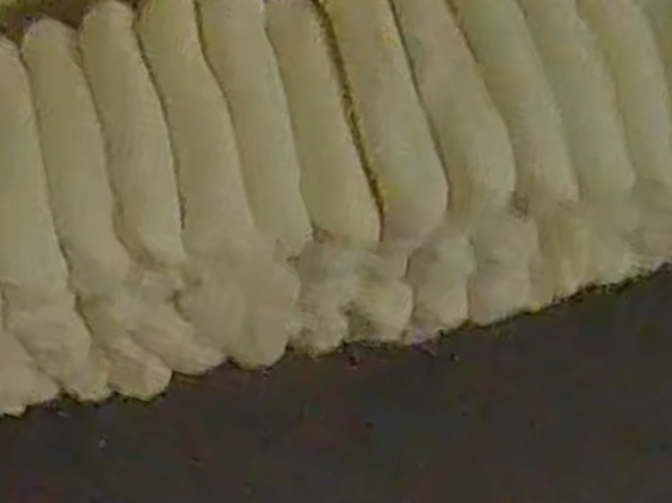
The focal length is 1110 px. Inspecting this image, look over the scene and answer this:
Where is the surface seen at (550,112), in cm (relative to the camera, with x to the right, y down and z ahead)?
(8.5, -5.6, 44.8)

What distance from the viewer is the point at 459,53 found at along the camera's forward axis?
457 mm

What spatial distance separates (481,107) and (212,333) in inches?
6.42

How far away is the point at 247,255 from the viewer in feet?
1.444

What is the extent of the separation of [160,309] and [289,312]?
6.4cm

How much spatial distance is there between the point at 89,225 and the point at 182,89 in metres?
0.067

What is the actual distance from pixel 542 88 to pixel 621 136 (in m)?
0.037

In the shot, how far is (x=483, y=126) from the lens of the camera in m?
0.442

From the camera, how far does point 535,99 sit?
0.448 metres

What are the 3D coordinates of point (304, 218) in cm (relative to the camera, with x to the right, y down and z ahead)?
(-1.2, -1.3, 43.8)

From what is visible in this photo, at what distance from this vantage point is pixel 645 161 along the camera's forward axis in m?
0.454

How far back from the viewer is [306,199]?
0.437 m

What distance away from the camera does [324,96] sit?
1.476 ft

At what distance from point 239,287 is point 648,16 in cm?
21.2

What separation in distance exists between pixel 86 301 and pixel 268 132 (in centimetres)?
10.4

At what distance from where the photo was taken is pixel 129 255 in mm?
425

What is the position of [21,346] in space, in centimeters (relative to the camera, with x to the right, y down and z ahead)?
(-13.1, 4.0, 45.5)

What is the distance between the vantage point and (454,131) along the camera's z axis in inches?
17.36
